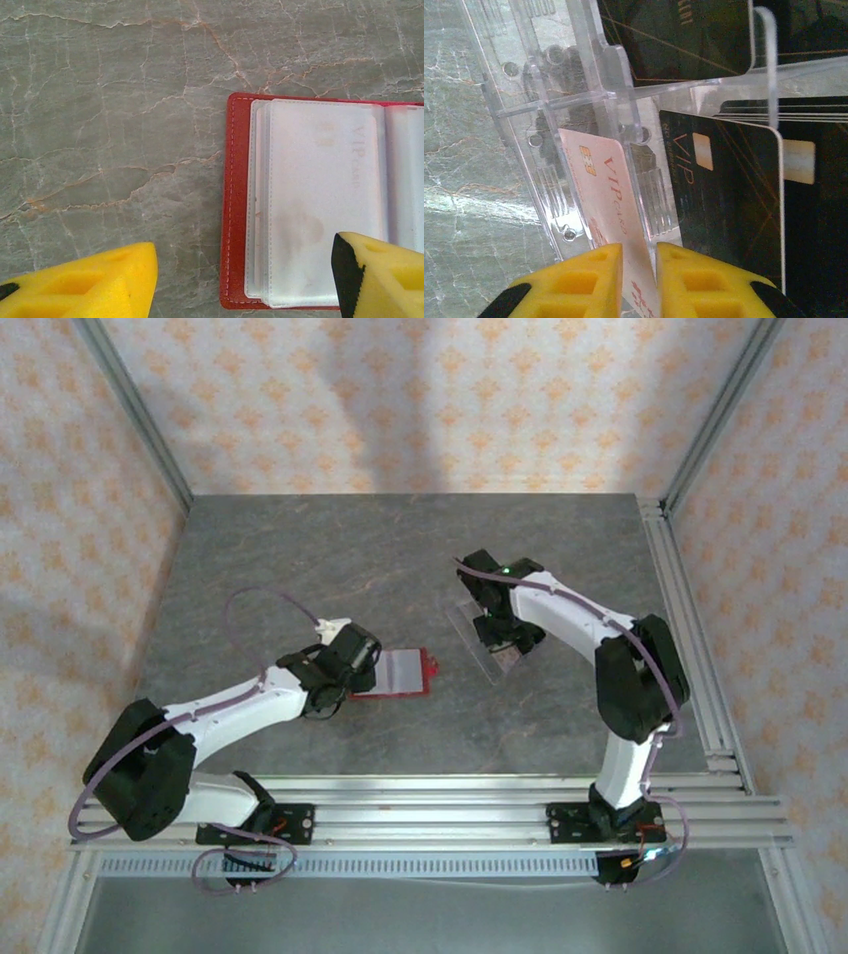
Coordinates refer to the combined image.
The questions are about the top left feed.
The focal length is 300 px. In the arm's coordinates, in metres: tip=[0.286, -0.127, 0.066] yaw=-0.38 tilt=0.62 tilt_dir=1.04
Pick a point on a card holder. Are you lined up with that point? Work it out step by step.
Card holder: pixel (239, 205)
Spot straight below the gripper: (234, 227)
Gap right in the image ~ 0.003 m
Gap up in the image ~ 0.010 m
Image right, in the arm's axes = (cos(yaw), sin(yaw)) = (cos(-0.38), sin(-0.38)) = (0.929, -0.371)
Image up, in the arm's axes = (-sin(yaw), cos(yaw)) = (0.371, 0.929)
Move = gap right * image right + gap up * image up = 0.003 * (0.929, -0.371) + 0.010 * (0.371, 0.929) = (0.006, 0.008) m
New position = tip + move = (0.286, -0.127) + (0.006, 0.008) = (0.292, -0.119) m
Length of the move = sqrt(0.006**2 + 0.008**2) = 0.010 m
Lined up (within 0.02 m)? 0.010 < 0.02, so yes
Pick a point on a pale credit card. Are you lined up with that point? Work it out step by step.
Pale credit card: pixel (320, 183)
Spot straight below the gripper: (234, 227)
Gap right in the image ~ 0.041 m
Gap up in the image ~ 0.019 m
Image right, in the arm's axes = (cos(yaw), sin(yaw)) = (cos(-0.38), sin(-0.38)) = (0.929, -0.371)
Image up, in the arm's axes = (-sin(yaw), cos(yaw)) = (0.371, 0.929)
Move = gap right * image right + gap up * image up = 0.041 * (0.929, -0.371) + 0.019 * (0.371, 0.929) = (0.045, 0.002) m
New position = tip + move = (0.286, -0.127) + (0.045, 0.002) = (0.331, -0.125) m
Length of the move = sqrt(0.045**2 + 0.002**2) = 0.045 m
Lined up (within 0.02 m)? 0.045 >= 0.02, so no
